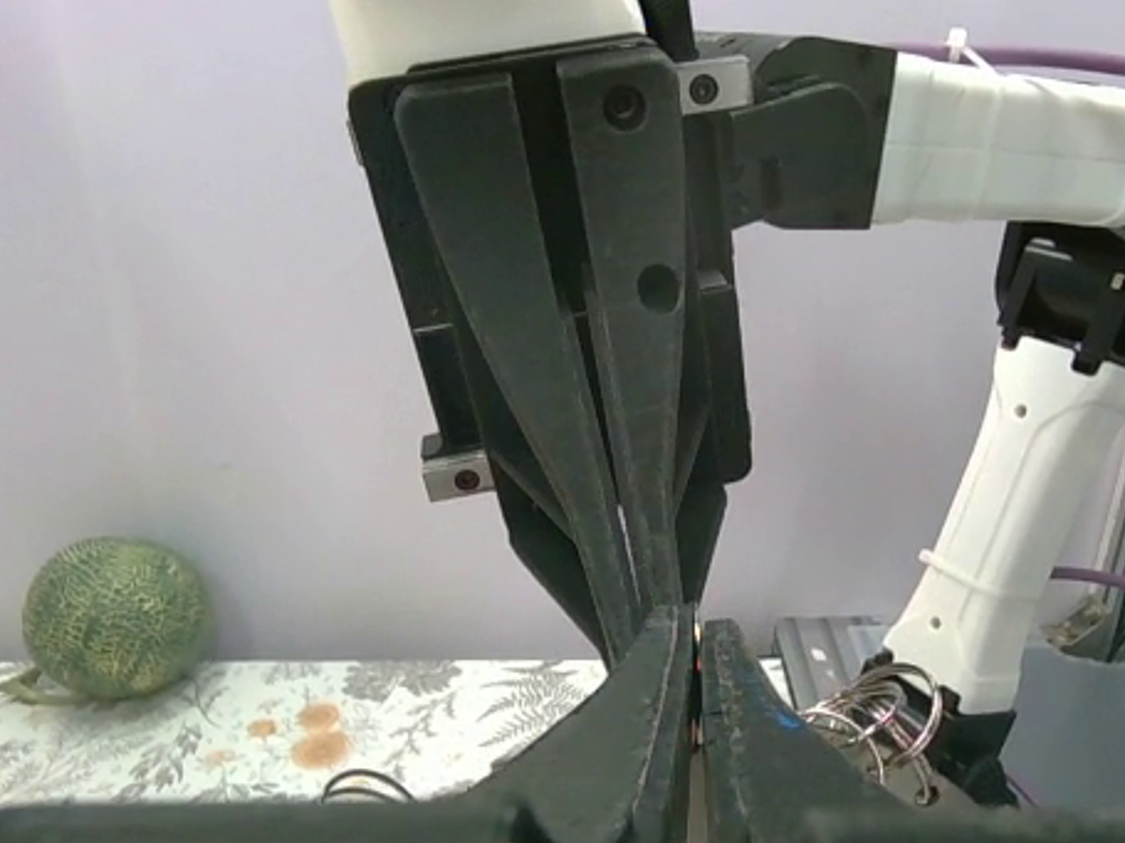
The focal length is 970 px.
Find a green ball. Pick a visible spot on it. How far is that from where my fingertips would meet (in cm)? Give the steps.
Where the fingertips would meet: pixel (696, 633), depth ≈ 14.9 cm
Green ball: pixel (117, 619), depth ≈ 66.5 cm
Ahead = object depth − fingertip depth = 66.5 − 14.9 = 51.6 cm
Right of the fingertips ≈ -40.5 cm
Down from the fingertips ≈ 5.4 cm
Total distance = √(ahead² + right² + down²) = √(51.6² + (-40.5)² + 5.4²) = 65.8 cm
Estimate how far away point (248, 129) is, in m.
0.649
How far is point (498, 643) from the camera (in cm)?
83.0
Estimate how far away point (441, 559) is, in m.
0.795
